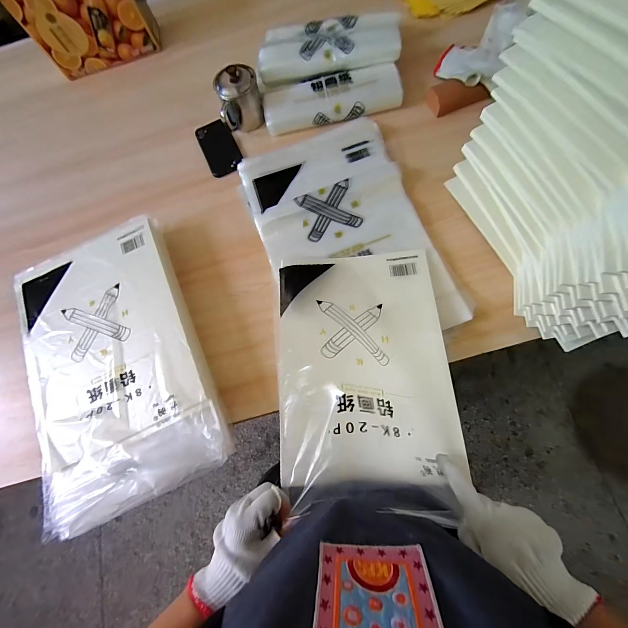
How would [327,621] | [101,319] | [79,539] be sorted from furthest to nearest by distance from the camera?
[79,539] > [101,319] > [327,621]

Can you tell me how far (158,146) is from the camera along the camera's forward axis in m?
0.683

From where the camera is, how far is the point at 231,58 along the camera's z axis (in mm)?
721

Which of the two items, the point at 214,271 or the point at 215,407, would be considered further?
the point at 214,271

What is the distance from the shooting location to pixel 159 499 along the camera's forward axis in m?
1.204

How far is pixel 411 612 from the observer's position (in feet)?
0.644

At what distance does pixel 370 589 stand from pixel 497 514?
183 mm

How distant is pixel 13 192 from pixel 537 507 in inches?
67.24

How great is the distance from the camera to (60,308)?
538 millimetres

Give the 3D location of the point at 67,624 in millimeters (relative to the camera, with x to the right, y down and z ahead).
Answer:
(-940, 1184, 1157)

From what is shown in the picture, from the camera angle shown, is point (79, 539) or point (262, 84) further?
point (79, 539)

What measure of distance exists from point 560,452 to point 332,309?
1189 mm

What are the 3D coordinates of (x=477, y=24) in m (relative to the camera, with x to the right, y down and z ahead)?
(0.356, -0.631, 0.661)

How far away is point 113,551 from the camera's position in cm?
116.6

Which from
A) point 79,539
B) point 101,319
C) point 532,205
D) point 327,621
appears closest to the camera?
point 327,621

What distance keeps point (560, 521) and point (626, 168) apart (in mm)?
1234

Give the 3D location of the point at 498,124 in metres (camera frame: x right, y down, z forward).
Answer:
(0.272, -0.278, 0.446)

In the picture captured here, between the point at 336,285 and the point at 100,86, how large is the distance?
0.725 meters

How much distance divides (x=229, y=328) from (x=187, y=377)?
122mm

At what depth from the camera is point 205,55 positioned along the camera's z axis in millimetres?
720

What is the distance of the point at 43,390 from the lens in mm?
498

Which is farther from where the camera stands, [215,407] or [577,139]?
[215,407]

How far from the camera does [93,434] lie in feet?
1.530
